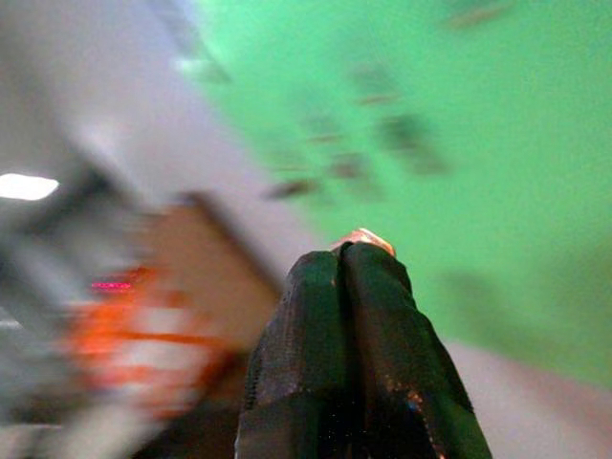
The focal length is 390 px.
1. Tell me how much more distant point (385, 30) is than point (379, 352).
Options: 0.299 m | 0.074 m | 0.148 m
0.148 m
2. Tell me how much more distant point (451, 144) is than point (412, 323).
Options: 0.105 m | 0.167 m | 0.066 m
0.167 m
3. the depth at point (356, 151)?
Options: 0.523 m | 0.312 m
0.312 m
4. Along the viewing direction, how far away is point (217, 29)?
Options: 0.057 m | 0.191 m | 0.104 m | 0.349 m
0.349 m
